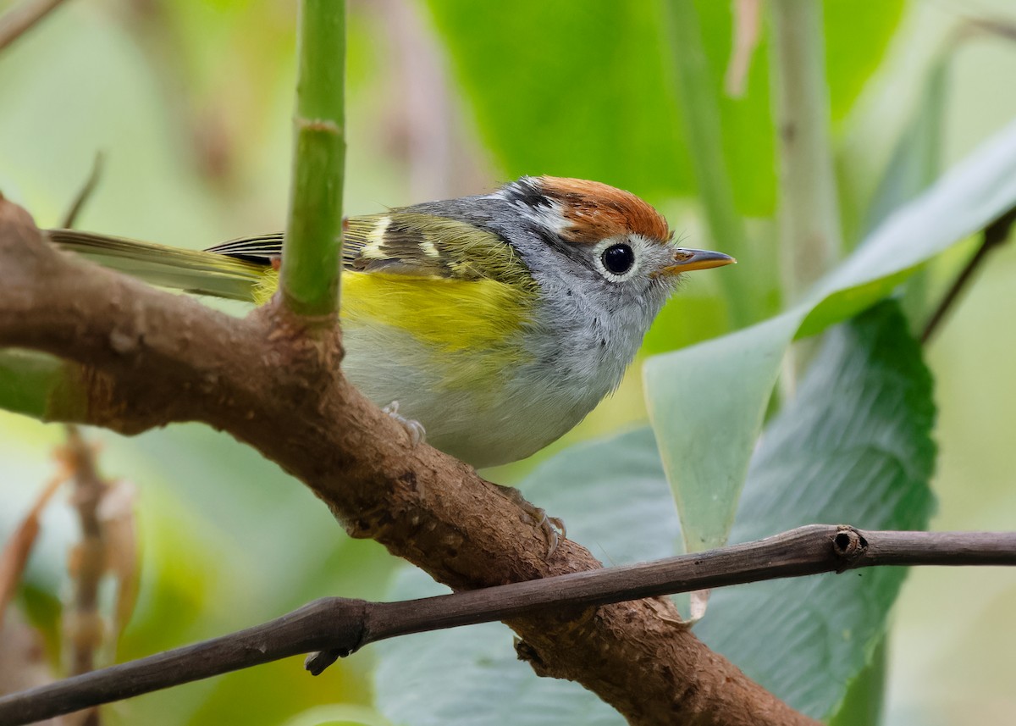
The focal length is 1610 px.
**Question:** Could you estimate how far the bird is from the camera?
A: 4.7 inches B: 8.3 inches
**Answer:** B

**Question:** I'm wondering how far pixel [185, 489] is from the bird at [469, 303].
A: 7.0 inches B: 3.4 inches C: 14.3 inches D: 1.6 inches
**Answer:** B

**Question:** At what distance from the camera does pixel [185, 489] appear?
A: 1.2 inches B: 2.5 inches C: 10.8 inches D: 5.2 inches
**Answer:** C

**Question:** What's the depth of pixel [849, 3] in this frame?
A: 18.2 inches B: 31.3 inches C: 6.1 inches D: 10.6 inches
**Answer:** D

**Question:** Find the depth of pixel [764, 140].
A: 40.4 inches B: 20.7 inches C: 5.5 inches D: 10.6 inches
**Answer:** D

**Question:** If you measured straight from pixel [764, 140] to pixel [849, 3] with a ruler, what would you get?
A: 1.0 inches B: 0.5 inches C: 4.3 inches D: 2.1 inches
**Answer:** A

